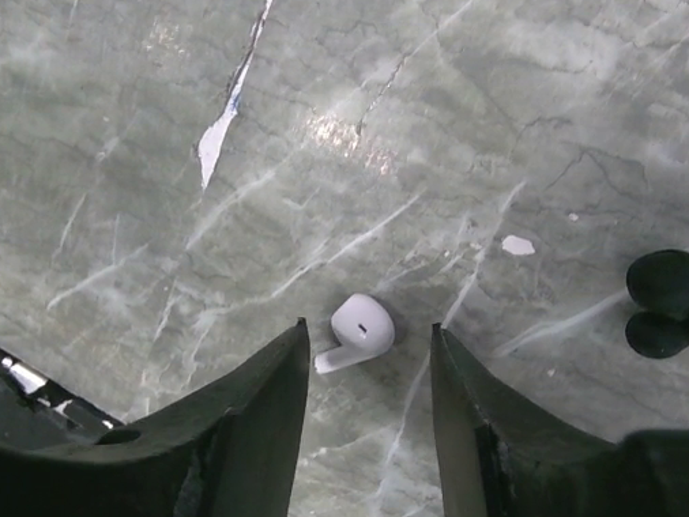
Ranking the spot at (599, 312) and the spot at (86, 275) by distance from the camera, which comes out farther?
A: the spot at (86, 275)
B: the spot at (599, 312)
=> A
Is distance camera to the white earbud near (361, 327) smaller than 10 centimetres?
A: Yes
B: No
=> B
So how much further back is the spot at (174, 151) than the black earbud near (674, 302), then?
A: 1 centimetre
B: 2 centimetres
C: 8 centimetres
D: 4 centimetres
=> D
